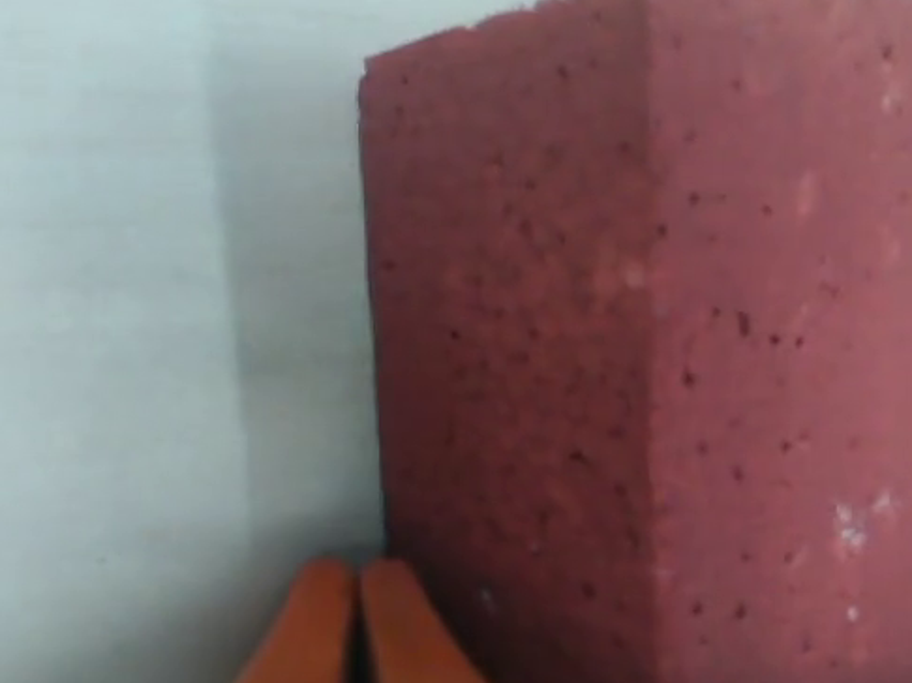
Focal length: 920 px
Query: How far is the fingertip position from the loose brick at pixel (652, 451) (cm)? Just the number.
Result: 5
